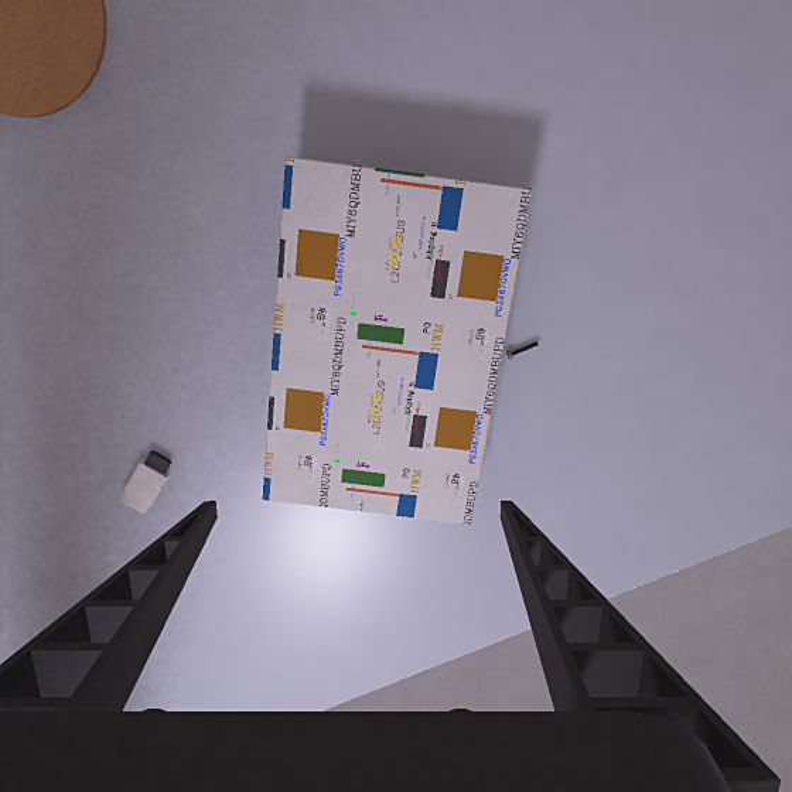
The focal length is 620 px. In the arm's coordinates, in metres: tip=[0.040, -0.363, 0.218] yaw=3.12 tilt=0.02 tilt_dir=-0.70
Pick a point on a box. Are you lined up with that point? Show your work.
Box: at (388, 337)
Where the gripper would land: (381, 354)
Offset right in the image ≈ 0.003 m
Offset up in the image ≈ 0.009 m
Image right, in the arm's axes = (cos(yaw), sin(yaw)) = (cos(3.12), sin(3.12)) = (-1.000, 0.022)
Image up, in the arm's axes = (-sin(yaw), cos(yaw)) = (-0.022, -1.000)
Move = offset right * image right + offset up * image up = 0.003 * (-1.000, 0.022) + 0.009 * (-0.022, -1.000) = (-0.003, -0.009) m
Target = tip + move = (0.040, -0.363) + (-0.003, -0.009) = (0.037, -0.372) m
Distance to move = sqrt((-0.003)^2 + (-0.009)^2) = 0.009 m
Lined up (within 0.02 m)? 0.009 < 0.02, so yes
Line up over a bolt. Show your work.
Bolt: at (519, 351)
Where the gripper would land: (381, 354)
Offset right in the image ≈ 0.078 m
Offset up in the image ≈ -0.007 m
Image right, in the arm's axes = (cos(yaw), sin(yaw)) = (cos(3.12), sin(3.12)) = (-1.000, 0.022)
Image up, in the arm's axes = (-sin(yaw), cos(yaw)) = (-0.022, -1.000)
Move = offset right * image right + offset up * image up = 0.078 * (-1.000, 0.022) + (-0.007) * (-0.022, -1.000) = (-0.078, 0.009) m
Target = tip + move = (0.040, -0.363) + (-0.078, 0.009) = (-0.038, -0.354) m
Distance to move = sqrt((-0.078)^2 + 0.009^2) = 0.079 m
Lined up to begin with (within 0.02 m)? 0.079 >= 0.02, so no
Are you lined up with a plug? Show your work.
Plug: at (146, 481)
Where the gripper would land: (381, 354)
Offset right in the image ≈ -0.147 m
Offset up in the image ≈ -0.088 m
Image right, in the arm's axes = (cos(yaw), sin(yaw)) = (cos(3.12), sin(3.12)) = (-1.000, 0.022)
Image up, in the arm's axes = (-sin(yaw), cos(yaw)) = (-0.022, -1.000)
Move = offset right * image right + offset up * image up = -0.147 * (-1.000, 0.022) + (-0.088) * (-0.022, -1.000) = (0.149, 0.085) m
Target = tip + move = (0.040, -0.363) + (0.149, 0.085) = (0.189, -0.278) m
Distance to move = sqrt(0.149^2 + 0.085^2) = 0.172 m
Lined up (within 0.02 m)? 0.172 >= 0.02, so no
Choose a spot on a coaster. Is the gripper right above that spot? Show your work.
Coaster: at (48, 53)
Where the gripper would land: (381, 354)
Offset right in the image ≈ -0.169 m
Offset up in the image ≈ 0.148 m
Image right, in the arm's axes = (cos(yaw), sin(yaw)) = (cos(3.12), sin(3.12)) = (-1.000, 0.022)
Image up, in the arm's axes = (-sin(yaw), cos(yaw)) = (-0.022, -1.000)
Move = offset right * image right + offset up * image up = -0.169 * (-1.000, 0.022) + 0.148 * (-0.022, -1.000) = (0.166, -0.152) m
Target = tip + move = (0.040, -0.363) + (0.166, -0.152) = (0.206, -0.515) m
Distance to move = sqrt(0.166^2 + (-0.152)^2) = 0.225 m
Lined up (within 0.02 m)? 0.225 >= 0.02, so no
